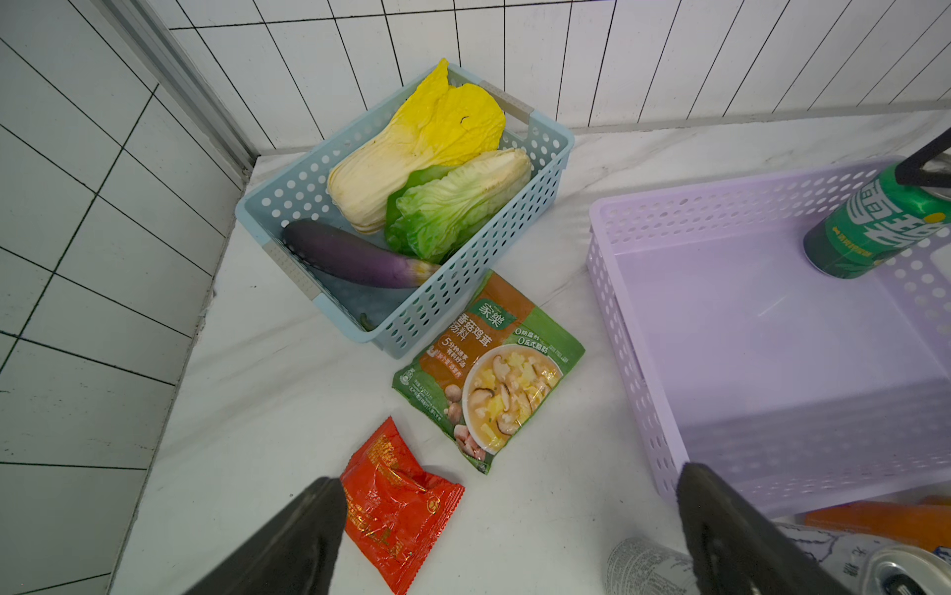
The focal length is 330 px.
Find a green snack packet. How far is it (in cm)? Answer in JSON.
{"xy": [493, 366], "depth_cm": 32.2}
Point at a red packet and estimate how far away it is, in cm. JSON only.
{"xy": [401, 501], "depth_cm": 26.9}
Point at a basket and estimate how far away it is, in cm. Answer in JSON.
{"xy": [787, 368], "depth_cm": 32.5}
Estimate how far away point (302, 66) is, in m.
0.408
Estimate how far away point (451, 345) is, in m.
0.329
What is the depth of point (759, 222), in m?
0.377
